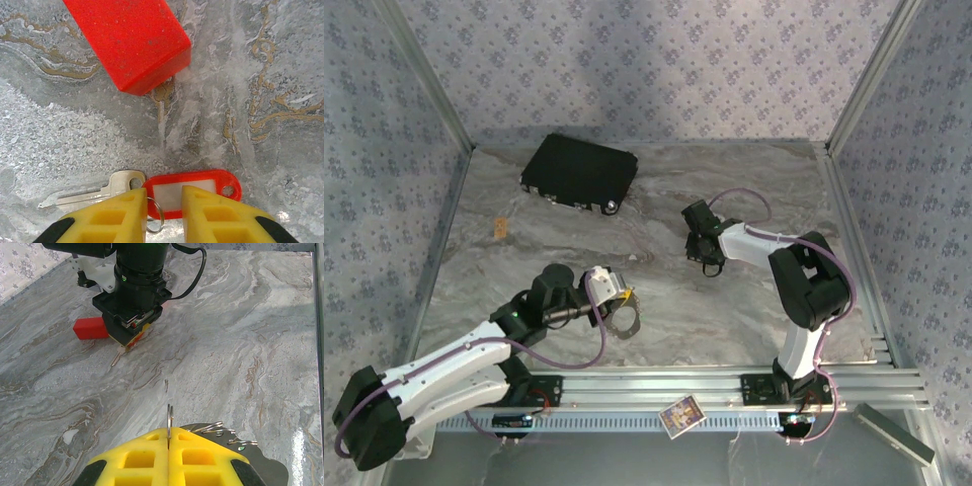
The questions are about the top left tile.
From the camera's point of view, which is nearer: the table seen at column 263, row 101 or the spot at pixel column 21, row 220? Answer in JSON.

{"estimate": "table seen at column 263, row 101"}

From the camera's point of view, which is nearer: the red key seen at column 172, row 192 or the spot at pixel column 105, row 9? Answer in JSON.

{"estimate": "spot at pixel column 105, row 9"}

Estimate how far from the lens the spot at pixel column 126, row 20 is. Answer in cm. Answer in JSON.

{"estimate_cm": 6.5}

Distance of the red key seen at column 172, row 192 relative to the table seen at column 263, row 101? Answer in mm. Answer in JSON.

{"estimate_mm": 60}

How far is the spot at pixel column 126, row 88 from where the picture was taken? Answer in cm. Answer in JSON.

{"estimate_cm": 6.9}

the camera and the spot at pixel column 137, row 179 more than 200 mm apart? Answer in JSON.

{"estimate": false}

